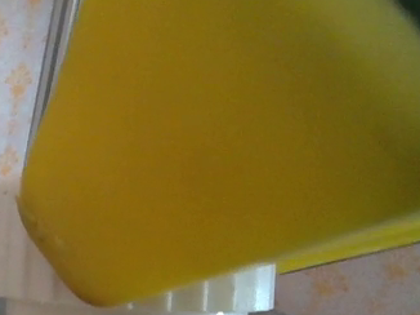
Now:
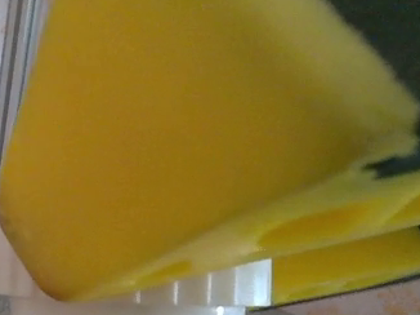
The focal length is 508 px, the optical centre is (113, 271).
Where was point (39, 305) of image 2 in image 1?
moved
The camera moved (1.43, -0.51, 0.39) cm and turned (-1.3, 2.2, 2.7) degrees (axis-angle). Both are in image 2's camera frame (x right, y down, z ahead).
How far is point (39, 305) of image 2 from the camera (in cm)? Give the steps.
In image 1: it moved, so can't triangulate
Estimated depth ≈ 6.9 cm
